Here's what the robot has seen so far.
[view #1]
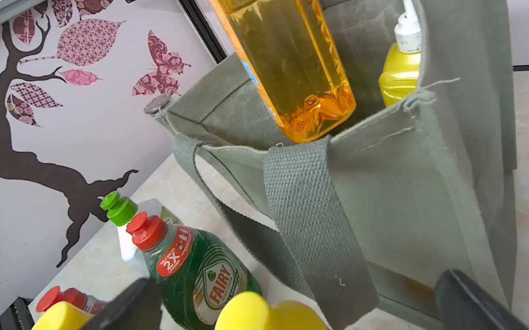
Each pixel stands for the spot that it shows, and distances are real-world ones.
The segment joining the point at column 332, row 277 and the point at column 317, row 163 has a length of 0.063 meters.
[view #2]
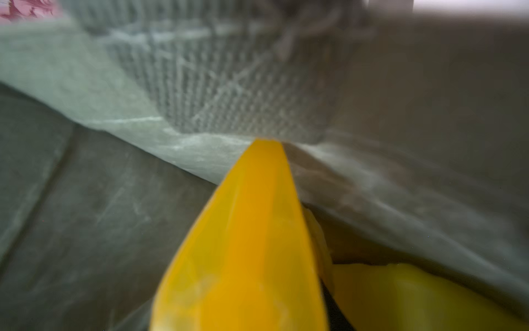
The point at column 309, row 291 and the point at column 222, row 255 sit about 0.029 meters from each other.
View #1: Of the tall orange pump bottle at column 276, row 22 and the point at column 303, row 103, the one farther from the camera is the point at column 303, row 103.
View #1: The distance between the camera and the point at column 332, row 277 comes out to 0.154 meters.
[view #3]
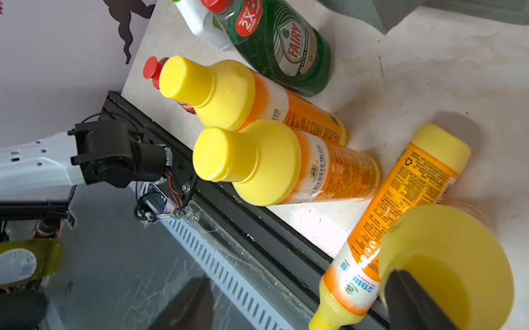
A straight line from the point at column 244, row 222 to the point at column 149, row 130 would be 0.311 meters long.
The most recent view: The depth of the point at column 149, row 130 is 0.640 meters.
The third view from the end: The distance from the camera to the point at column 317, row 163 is 0.123 meters.
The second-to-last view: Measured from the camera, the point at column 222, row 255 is 0.062 meters away.
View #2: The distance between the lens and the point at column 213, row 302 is 0.054 meters.
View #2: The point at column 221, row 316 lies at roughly 0.052 meters from the camera.
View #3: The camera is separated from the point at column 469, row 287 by 0.108 meters.
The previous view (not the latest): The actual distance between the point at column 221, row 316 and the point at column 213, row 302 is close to 0.005 meters.
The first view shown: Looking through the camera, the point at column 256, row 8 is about 0.191 meters away.
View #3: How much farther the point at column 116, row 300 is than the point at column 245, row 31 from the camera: 0.371 meters.
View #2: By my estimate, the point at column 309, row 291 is 0.058 meters from the camera.
